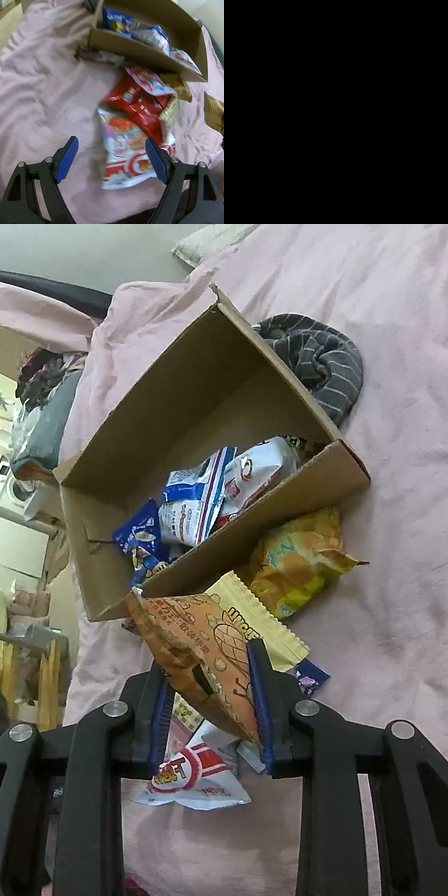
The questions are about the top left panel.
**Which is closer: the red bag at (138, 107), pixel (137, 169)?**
pixel (137, 169)

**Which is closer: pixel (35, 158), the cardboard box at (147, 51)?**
pixel (35, 158)

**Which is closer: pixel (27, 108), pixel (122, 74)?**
pixel (27, 108)

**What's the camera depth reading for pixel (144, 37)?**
15.9 cm

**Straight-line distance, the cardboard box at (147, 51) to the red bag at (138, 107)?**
8.5 cm

